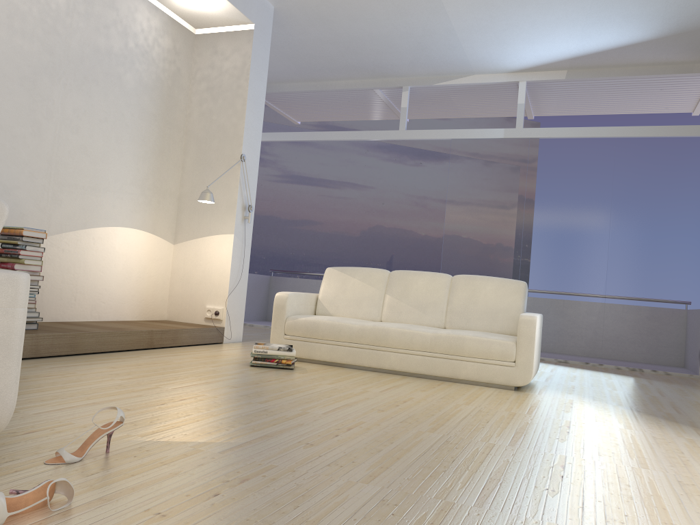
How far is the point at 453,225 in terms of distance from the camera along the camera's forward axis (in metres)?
7.88

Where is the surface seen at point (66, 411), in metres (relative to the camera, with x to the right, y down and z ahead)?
(-1.20, 0.63, 2.58)

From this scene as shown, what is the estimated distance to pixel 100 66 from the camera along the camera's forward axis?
521cm

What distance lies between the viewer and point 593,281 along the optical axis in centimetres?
722

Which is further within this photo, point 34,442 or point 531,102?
point 531,102

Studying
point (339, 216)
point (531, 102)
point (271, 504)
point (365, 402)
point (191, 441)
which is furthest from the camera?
point (339, 216)

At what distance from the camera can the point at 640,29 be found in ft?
20.6

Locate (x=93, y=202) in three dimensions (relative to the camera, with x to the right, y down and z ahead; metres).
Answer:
(-2.21, -0.52, 5.24)

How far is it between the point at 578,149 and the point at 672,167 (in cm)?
106

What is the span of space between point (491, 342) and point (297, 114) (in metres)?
6.70

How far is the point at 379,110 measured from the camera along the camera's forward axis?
31.2ft

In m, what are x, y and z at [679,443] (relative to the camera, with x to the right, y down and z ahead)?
(1.65, 0.91, 3.04)

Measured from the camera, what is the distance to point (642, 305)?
7014mm

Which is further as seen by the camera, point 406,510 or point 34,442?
point 34,442

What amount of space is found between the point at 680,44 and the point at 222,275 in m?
5.46

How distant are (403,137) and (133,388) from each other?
5.83 m

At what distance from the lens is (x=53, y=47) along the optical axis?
4755 mm

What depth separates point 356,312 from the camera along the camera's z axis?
5469mm

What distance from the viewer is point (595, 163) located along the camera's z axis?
24.0ft

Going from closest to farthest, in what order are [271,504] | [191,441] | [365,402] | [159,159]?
[271,504], [191,441], [365,402], [159,159]

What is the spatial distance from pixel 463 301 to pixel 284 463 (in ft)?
10.9

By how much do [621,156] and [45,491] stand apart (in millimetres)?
7201

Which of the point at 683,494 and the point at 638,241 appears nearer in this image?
the point at 683,494
